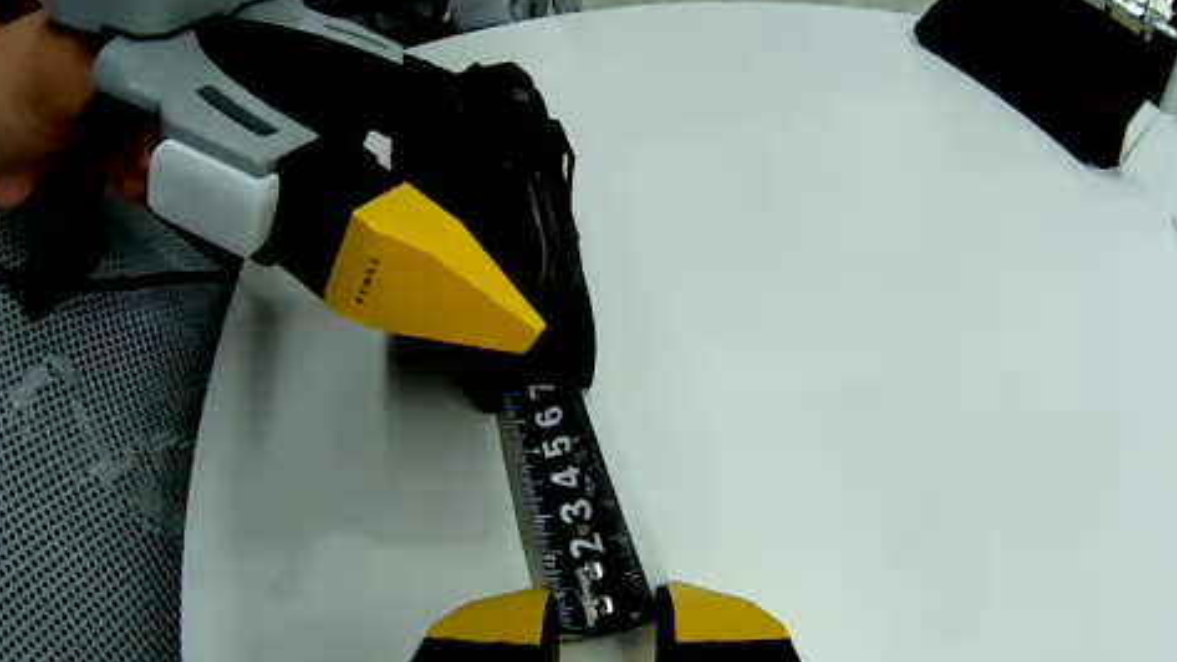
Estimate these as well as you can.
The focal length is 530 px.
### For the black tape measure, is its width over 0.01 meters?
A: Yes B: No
A: Yes

